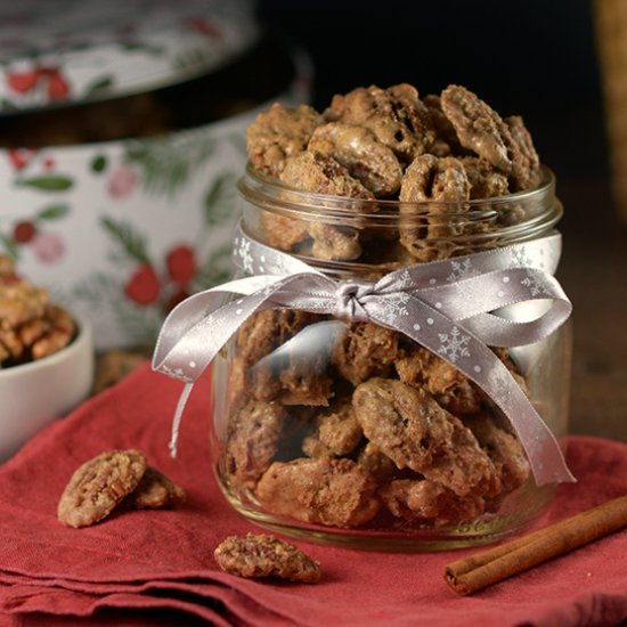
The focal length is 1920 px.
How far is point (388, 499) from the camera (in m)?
0.519
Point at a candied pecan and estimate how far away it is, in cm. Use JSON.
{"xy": [423, 436], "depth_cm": 50.7}
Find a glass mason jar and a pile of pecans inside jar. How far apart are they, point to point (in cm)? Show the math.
Glass mason jar: pixel (380, 387), depth ≈ 51.2 cm
Pile of pecans inside jar: pixel (369, 372), depth ≈ 51.8 cm
Gap across the image ≈ 0.5 cm
Depth gap = 51.8 - 51.2 = 0.6 cm
Distance = sqrt(gap across the image^2 + depth gap^2) = sqrt(0.5^2 + 0.6^2) = 0.8 cm
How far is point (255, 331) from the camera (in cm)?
53.2
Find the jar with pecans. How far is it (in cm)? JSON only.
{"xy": [390, 327], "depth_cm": 51.4}
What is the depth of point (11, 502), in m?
0.557
